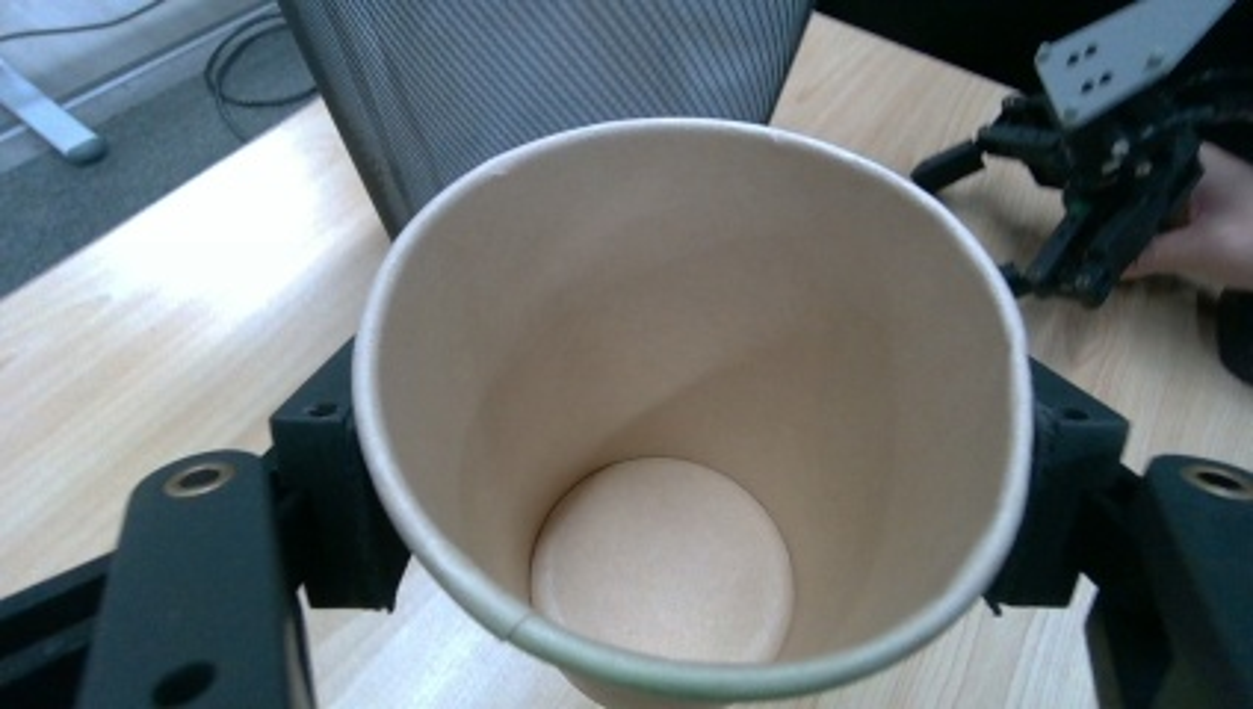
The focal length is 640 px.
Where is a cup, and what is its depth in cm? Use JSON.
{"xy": [692, 391], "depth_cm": 14.3}
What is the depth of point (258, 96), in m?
1.42
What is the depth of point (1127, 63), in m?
0.28
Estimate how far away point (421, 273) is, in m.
0.08
